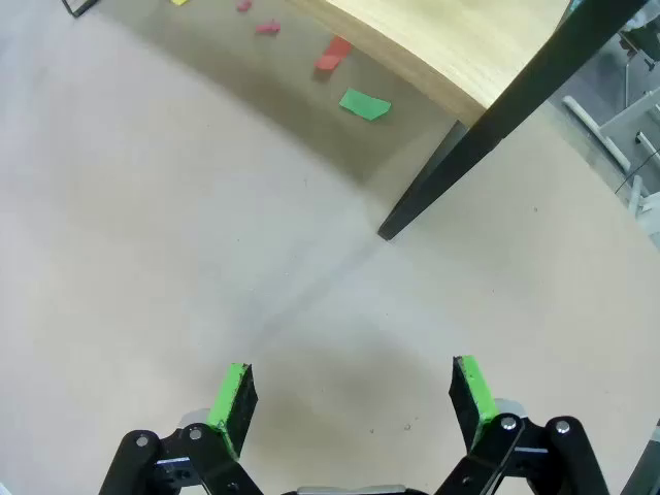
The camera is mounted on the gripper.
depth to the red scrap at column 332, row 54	28.9 centimeters
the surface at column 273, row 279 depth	25.5 centimeters
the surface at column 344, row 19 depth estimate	11.4 centimeters
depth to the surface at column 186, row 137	26.5 centimeters
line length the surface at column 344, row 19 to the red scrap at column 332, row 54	19.7 centimeters
